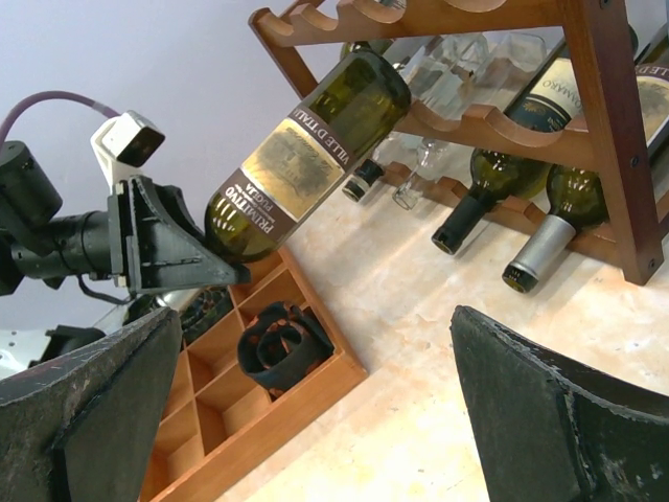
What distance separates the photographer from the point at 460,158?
53.5 centimetres

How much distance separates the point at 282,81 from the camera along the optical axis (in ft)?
2.607

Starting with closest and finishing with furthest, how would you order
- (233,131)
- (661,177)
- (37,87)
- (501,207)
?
(661,177)
(501,207)
(37,87)
(233,131)

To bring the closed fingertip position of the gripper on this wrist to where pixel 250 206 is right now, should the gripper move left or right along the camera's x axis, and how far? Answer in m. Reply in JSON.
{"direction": "left", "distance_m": 0.063}

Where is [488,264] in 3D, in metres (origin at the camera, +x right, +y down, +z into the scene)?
(0.156, 0.013, 0.460)

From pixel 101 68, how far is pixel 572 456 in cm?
79.2

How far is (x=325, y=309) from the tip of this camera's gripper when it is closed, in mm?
385

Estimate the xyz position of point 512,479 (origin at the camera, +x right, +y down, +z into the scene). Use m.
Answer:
(0.041, 0.052, 0.103)

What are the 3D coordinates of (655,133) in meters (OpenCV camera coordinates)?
(0.264, -0.097, 0.371)

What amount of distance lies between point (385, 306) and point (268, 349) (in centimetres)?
13.5

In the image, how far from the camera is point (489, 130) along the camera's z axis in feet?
1.213

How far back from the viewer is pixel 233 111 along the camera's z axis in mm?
786

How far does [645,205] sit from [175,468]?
523 millimetres

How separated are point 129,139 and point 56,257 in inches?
4.85

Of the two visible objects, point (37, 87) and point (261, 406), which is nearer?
point (261, 406)

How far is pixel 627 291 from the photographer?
367 millimetres

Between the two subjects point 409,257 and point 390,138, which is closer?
point 409,257

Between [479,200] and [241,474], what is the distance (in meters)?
0.370

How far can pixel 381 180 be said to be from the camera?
2.131ft

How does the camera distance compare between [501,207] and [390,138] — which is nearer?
[501,207]

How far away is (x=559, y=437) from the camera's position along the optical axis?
82 mm

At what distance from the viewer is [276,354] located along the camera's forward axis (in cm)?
47.0

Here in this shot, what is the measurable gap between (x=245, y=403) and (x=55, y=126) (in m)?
0.530

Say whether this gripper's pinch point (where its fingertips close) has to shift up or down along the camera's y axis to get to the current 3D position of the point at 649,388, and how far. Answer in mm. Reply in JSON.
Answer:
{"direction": "down", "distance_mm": 75}

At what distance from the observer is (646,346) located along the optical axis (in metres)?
0.334

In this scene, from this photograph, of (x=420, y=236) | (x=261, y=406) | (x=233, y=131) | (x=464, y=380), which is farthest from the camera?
(x=233, y=131)

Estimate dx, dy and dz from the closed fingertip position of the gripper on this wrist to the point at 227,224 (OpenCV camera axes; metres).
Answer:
(-0.084, -0.044, 0.229)
